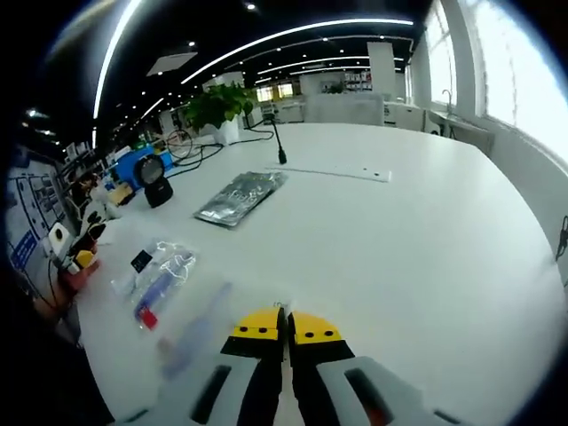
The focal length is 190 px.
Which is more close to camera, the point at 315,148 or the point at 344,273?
The point at 344,273
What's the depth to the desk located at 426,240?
20.0 centimeters
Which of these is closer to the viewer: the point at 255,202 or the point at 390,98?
The point at 255,202
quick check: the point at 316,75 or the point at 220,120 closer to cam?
The point at 220,120
